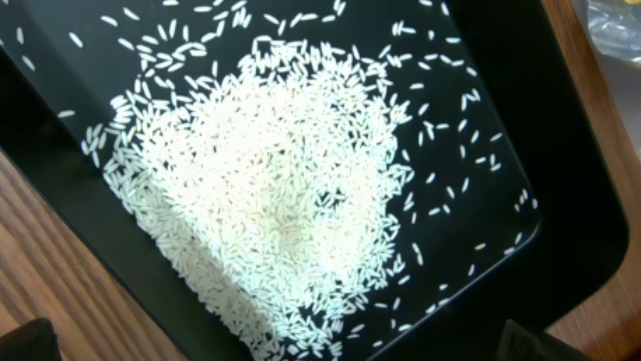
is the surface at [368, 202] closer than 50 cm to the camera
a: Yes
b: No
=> a
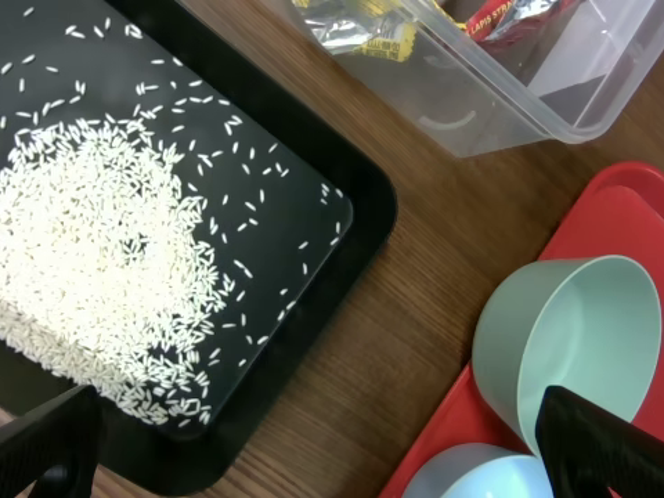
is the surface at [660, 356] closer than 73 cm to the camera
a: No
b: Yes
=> b
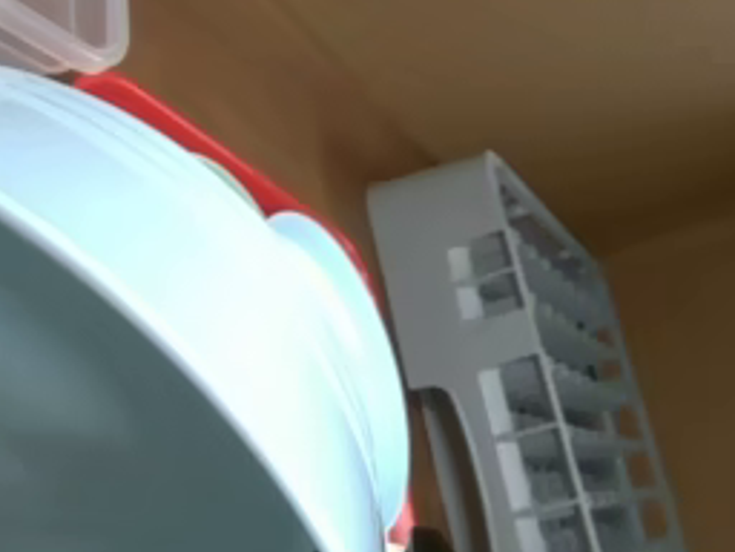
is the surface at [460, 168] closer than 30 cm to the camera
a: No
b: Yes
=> a
